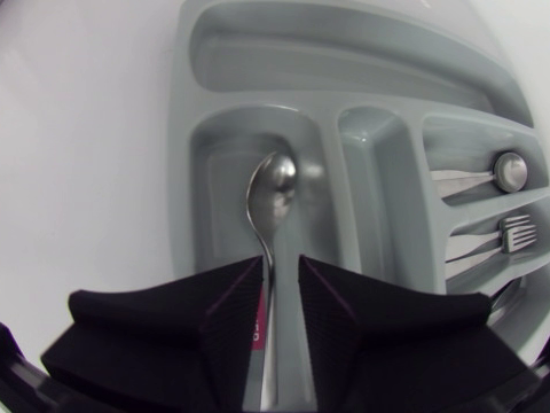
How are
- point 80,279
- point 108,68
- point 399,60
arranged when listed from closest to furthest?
point 80,279 < point 108,68 < point 399,60

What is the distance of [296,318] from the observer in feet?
0.422

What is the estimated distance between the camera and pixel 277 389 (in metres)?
0.121

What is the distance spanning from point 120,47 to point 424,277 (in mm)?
234

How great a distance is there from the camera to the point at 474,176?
180 mm

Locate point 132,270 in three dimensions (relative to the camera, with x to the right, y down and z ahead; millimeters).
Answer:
(-74, 33, 117)

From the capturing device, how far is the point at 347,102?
11.3 centimetres

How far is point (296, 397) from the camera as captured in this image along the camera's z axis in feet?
0.401

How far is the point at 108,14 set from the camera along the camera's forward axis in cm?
13.3

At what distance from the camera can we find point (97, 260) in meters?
0.113

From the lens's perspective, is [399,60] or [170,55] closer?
[170,55]

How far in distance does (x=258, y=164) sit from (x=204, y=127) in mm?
33

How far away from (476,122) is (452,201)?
6.5cm

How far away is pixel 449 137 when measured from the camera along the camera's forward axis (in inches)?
5.84

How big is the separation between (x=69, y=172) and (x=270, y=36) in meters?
0.154

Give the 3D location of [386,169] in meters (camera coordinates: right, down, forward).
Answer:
(0.062, -0.020, 0.134)

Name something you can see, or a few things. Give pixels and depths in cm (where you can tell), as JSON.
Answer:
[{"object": "spoon", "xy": [507, 172], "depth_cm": 18.8}, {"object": "fork", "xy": [512, 233]}, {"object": "organizer", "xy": [191, 69], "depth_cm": 10.7}]

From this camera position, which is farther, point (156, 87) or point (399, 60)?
point (399, 60)
